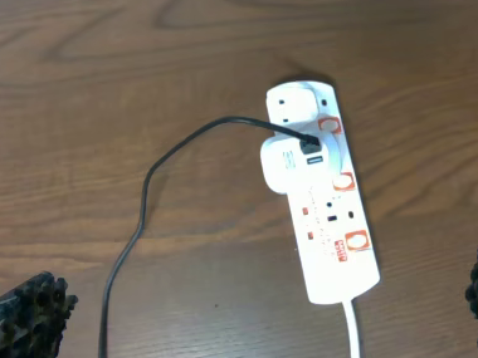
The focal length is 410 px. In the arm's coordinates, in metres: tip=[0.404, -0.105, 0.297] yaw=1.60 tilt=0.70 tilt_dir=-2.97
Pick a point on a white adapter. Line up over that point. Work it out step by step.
White adapter: at (310, 173)
Spot straight below the gripper: (291, 266)
Gap right in the image ≈ 0.019 m
Gap up in the image ≈ 0.077 m
Image right, in the arm's axes = (cos(yaw), sin(yaw)) = (cos(1.60), sin(1.60)) = (-0.029, 1.000)
Image up, in the arm's axes = (-sin(yaw), cos(yaw)) = (-1.000, -0.029)
Move = gap right · image right + gap up · image up = 0.019 · (-0.029, 1.000) + 0.077 · (-1.000, -0.029) = (-0.078, 0.017) m
Goal = tip + move = (0.404, -0.105) + (-0.078, 0.017) = (0.326, -0.088) m
Distance to move = √((-0.078)² + 0.017²) = 0.080 m
Already lined up (within 0.02 m)? 0.080 ≥ 0.02, so no
